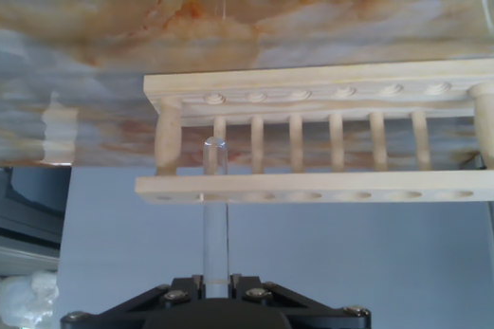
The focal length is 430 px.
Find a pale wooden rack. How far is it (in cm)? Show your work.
Location: (375, 93)
Opposite edges: (327, 67), (331, 201)
Size in pixels = sqrt((331 - 327)^2 + (201 - 67)^2) = 134 px
Real size: about 8.3 cm
Depth = focal length * real size / size in pixels = 430 * 8.3 / 134 = 26.6 cm
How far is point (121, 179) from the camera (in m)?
0.637
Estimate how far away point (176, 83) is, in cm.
28.0
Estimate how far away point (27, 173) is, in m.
0.687
